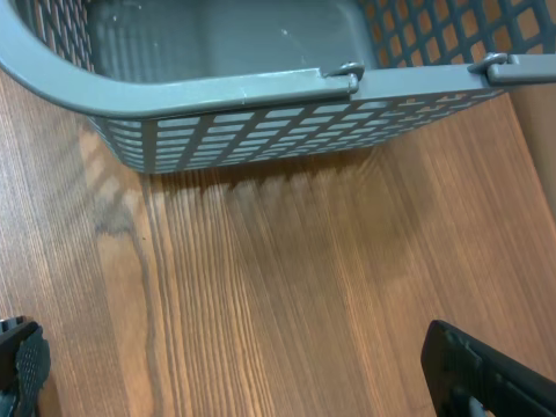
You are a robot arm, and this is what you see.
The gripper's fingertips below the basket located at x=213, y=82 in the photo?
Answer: yes
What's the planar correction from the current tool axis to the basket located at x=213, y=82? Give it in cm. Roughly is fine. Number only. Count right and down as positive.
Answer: (-1, -5)
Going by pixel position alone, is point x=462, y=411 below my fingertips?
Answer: yes
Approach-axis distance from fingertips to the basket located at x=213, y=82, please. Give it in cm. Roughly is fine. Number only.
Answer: 11
